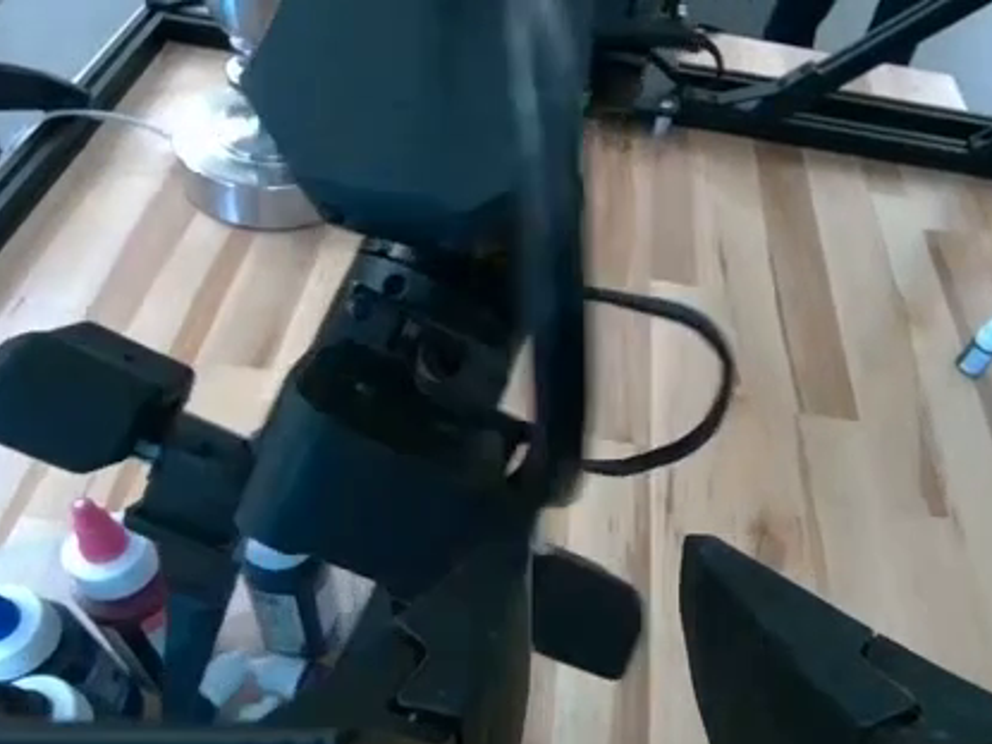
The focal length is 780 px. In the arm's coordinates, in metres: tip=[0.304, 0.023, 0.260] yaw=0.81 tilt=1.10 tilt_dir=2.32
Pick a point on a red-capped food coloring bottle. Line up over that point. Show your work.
Red-capped food coloring bottle: pixel (111, 565)
Spot straight below the gripper: below the picture
Error right in the picture ≈ -0.144 m
Error up in the picture ≈ 0.085 m
Picture right, in the arm's axes = (cos(yaw), sin(yaw)) = (cos(0.81), sin(0.81)) = (0.689, 0.724)
Picture up, in the arm's axes = (-sin(yaw), cos(yaw)) = (-0.724, 0.689)
Move = error right × picture right + error up × picture up = -0.144 × (0.689, 0.724) + 0.085 × (-0.724, 0.689) = (-0.161, -0.046) m
Goal = tip + move = (0.304, 0.023) + (-0.161, -0.046) = (0.143, -0.023) m
Length of the move = √((-0.161)² + (-0.046)²) = 0.167 m
Lined up already (within 0.02 m)? 0.167 ≥ 0.02, so no
